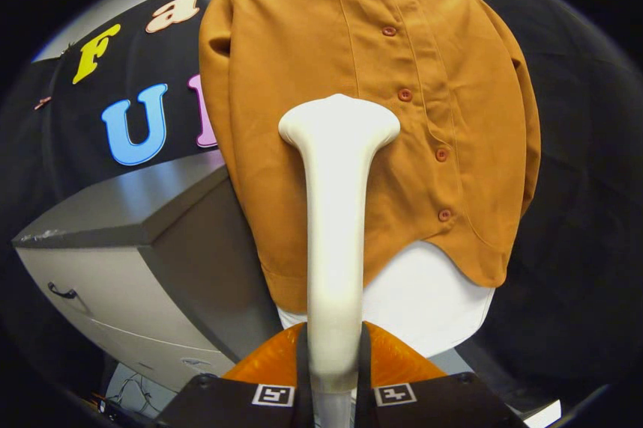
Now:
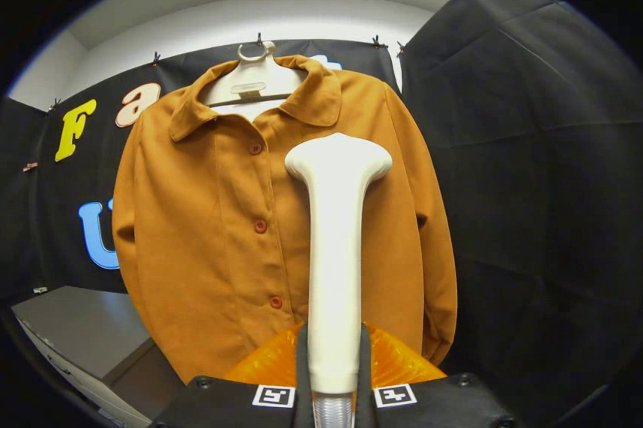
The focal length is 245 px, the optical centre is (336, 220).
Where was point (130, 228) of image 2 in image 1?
[225, 40]
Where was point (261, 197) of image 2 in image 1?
[389, 14]
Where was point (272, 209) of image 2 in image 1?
[400, 25]
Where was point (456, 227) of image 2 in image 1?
hidden
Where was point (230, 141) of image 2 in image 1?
out of view
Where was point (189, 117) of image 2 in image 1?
out of view
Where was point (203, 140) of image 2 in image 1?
out of view
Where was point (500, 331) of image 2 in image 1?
[545, 224]
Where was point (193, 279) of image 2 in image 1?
[310, 78]
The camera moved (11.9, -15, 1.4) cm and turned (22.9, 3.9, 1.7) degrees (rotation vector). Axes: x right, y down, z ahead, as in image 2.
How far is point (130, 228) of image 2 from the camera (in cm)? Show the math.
Match in image 1: (225, 40)
Lens distortion: too large to triangulate
Depth by eye ≈ 23.2 cm
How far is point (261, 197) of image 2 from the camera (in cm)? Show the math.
Match in image 1: (389, 14)
Lens distortion: too large to triangulate
Depth by eye ≈ 25.5 cm
